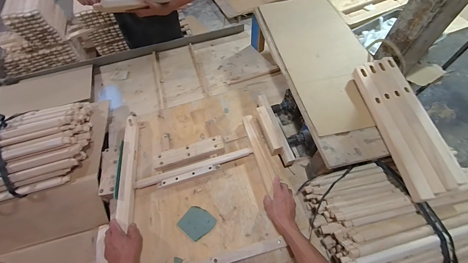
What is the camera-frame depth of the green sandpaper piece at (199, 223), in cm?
69.5
